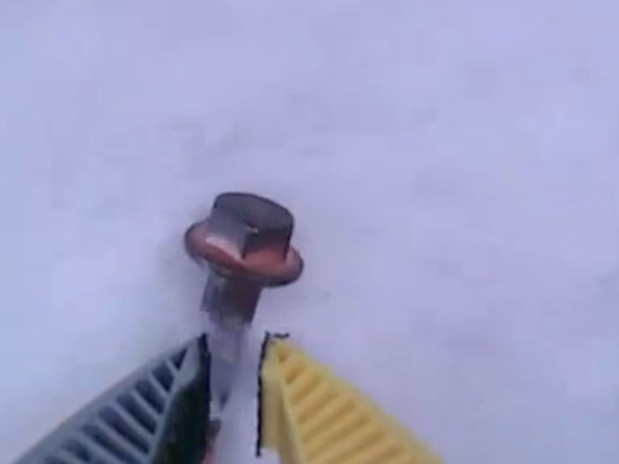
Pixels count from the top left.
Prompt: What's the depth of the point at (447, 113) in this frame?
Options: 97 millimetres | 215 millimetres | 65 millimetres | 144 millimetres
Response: 144 millimetres

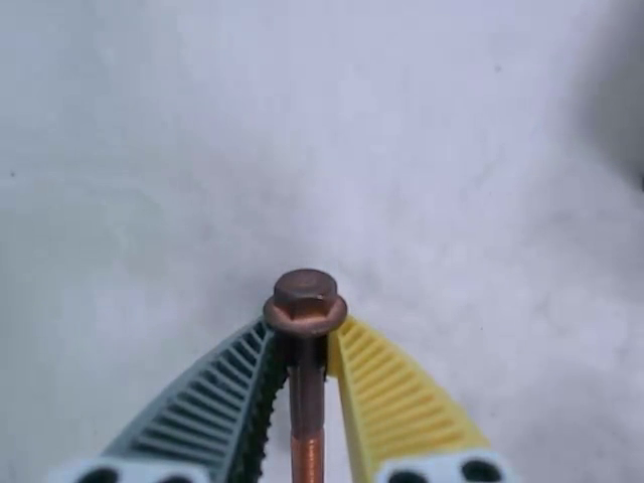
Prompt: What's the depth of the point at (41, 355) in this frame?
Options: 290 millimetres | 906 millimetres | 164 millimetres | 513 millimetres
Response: 164 millimetres

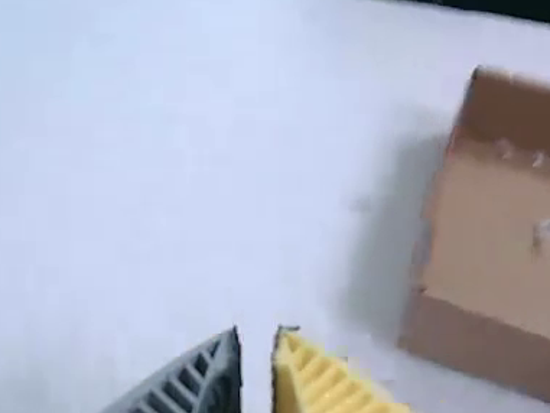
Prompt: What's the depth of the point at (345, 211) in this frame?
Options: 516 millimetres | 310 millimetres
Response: 310 millimetres

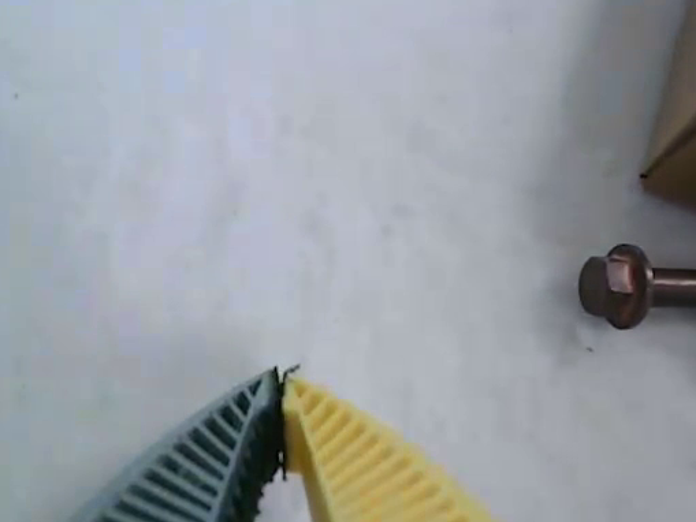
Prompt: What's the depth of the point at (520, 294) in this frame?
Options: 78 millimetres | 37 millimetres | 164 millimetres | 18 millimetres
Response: 164 millimetres

